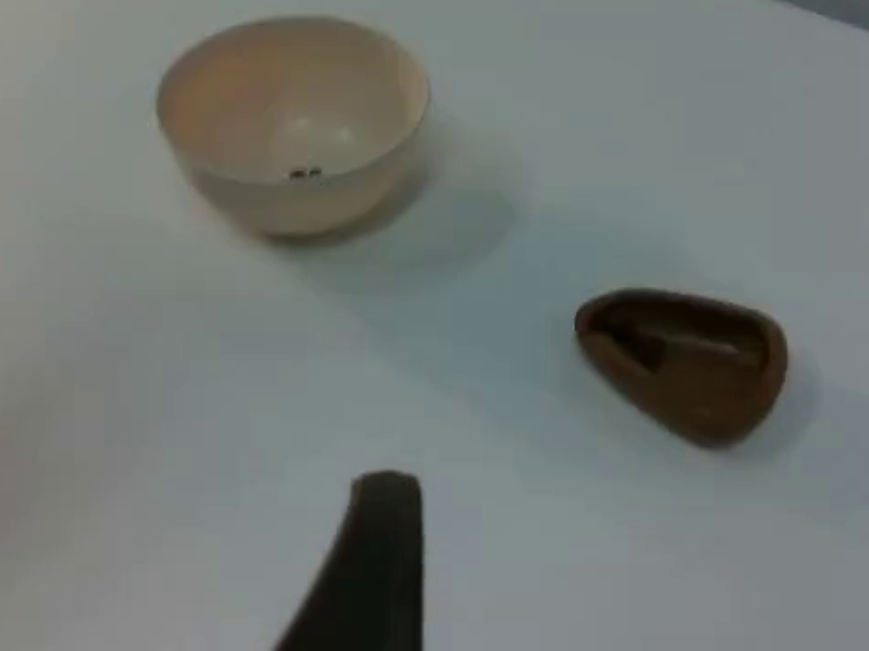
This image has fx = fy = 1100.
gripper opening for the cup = 0.090 m
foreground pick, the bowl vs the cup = the cup
